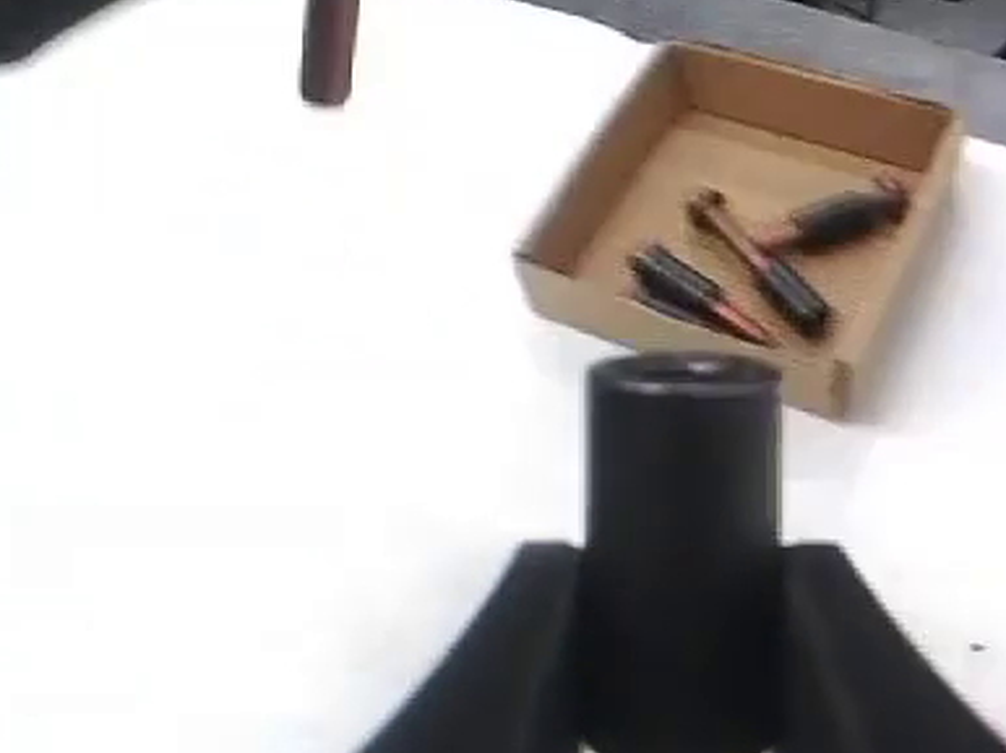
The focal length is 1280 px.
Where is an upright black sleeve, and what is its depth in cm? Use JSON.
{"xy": [678, 525], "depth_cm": 10.9}
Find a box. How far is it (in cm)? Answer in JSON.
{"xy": [684, 326], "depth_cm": 51.9}
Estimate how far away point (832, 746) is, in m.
0.09
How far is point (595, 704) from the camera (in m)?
0.11
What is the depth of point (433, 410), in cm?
54.2
